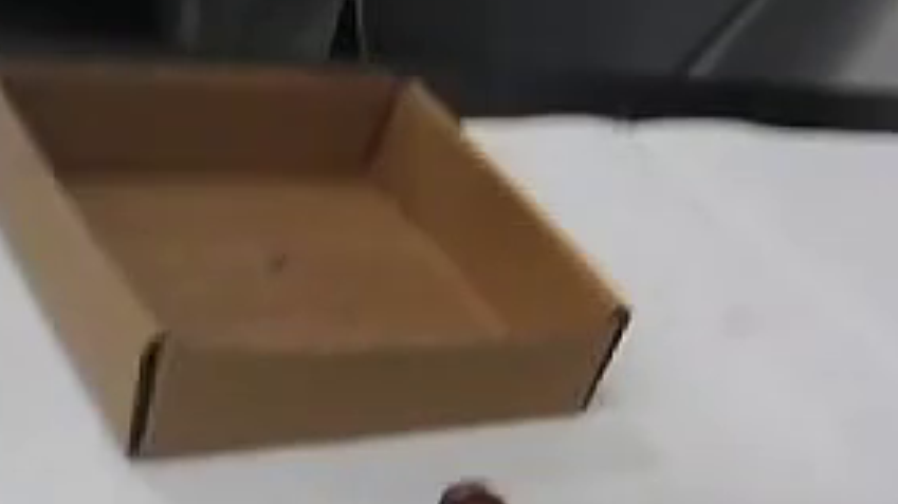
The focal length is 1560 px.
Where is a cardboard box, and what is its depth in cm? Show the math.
Pixel: (268, 258)
Edge pixels: (17, 259), (585, 259)
Size in the image = 585 - 17 = 568 px
Real size ≈ 16.8 cm
Distance from the camera = focal length · real size / size in the image = 1560 · 16.8 / 568 = 46.1 cm
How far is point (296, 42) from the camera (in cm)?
174.7
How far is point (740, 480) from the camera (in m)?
0.488
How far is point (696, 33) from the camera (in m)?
1.018
